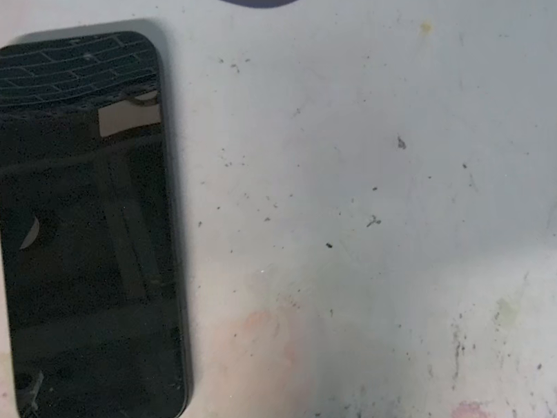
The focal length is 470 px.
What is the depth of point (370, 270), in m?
0.20
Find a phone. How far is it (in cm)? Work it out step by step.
Pixel: (76, 95)
Edges: (0, 238), (177, 221)
Span in pixels = √((177 - 0)² + (238 - 221)²) = 178 px
Real span ≈ 7.4 cm
Distance = focal length × real span / span in pixels = 470 × 7.4 / 178 = 19.5 cm
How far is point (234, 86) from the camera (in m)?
0.20
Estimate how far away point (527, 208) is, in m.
0.19
